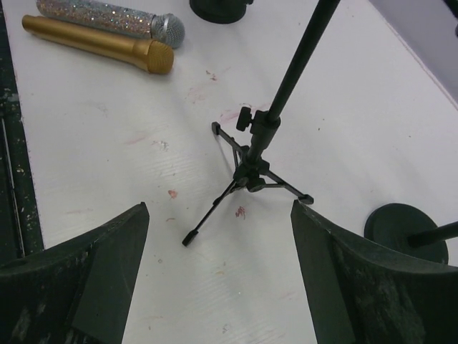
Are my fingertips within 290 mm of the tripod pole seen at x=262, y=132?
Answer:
Yes.
